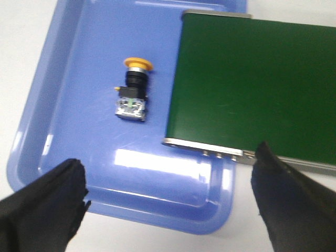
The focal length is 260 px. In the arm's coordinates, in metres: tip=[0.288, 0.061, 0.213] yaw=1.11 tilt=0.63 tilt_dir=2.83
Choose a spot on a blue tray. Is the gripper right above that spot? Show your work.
Blue tray: at (63, 105)
Spot straight below the gripper: (180, 187)
Offset right in the picture ≈ -0.157 m
Offset up in the picture ≈ 0.103 m
Picture right, in the arm's axes = (cos(yaw), sin(yaw)) = (cos(1.11), sin(1.11)) = (0.445, 0.896)
Picture up, in the arm's axes = (-sin(yaw), cos(yaw)) = (-0.896, 0.445)
Move = offset right × picture right + offset up × picture up = -0.157 × (0.445, 0.896) + 0.103 × (-0.896, 0.445) = (-0.162, -0.095) m
New position = tip + move = (0.288, 0.061) + (-0.162, -0.095) = (0.126, -0.034) m
Distance to move = √((-0.162)² + (-0.095)²) = 0.188 m
Lined up (within 0.02 m)? 0.188 ≥ 0.02, so no
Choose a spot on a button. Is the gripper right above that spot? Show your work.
Button: at (134, 89)
Spot straight below the gripper: (180, 187)
Offset right in the picture ≈ -0.057 m
Offset up in the picture ≈ 0.115 m
Picture right, in the arm's axes = (cos(yaw), sin(yaw)) = (cos(1.11), sin(1.11)) = (0.445, 0.896)
Picture up, in the arm's axes = (-sin(yaw), cos(yaw)) = (-0.896, 0.445)
Move = offset right × picture right + offset up × picture up = -0.057 × (0.445, 0.896) + 0.115 × (-0.896, 0.445) = (-0.128, 0.000) m
New position = tip + move = (0.288, 0.061) + (-0.128, 0.000) = (0.160, 0.061) m
Distance to move = √((-0.128)² + 0.000²) = 0.128 m
Lined up (within 0.02 m)? 0.128 ≥ 0.02, so no
